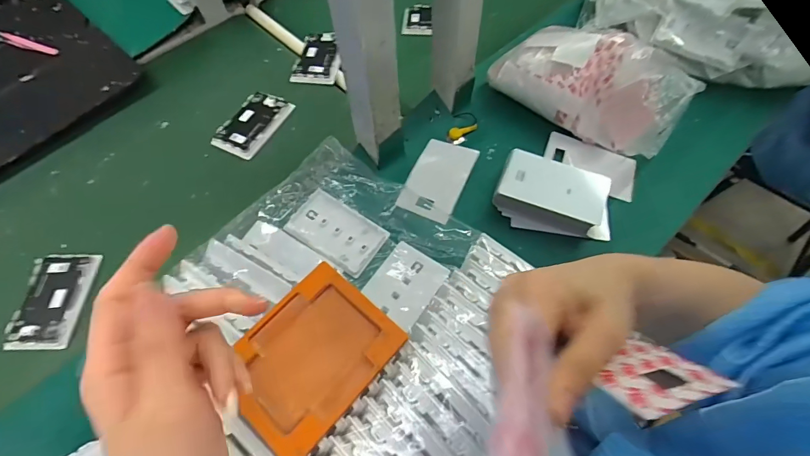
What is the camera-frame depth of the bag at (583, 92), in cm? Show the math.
Edges: (506, 52), (664, 144)
Actual size across the line of sight ≈ 20.7 cm
Size in pixels = √((664 - 506)² + (144 - 52)²) = 183 px
Focal length ≈ 400 px
Distance = focal length × actual size / size in pixels = 400 × 20.7 / 183 = 45.2 cm
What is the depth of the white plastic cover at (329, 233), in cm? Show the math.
Edges: (300, 207), (373, 257)
Actual size across the line of sight ≈ 10.4 cm
Size in pixels = √((373 - 300)² + (257 - 207)²) = 88 px
Distance = focal length × actual size / size in pixels = 400 × 10.4 / 88 = 47.3 cm
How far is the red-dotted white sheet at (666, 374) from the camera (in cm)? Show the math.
Edges: (629, 339), (731, 389)
Actual size across the line of sight ≈ 5.7 cm
Size in pixels = √((731 - 629)² + (389 - 339)²) = 114 px
Distance = focal length × actual size / size in pixels = 400 × 5.7 / 114 = 20.0 cm
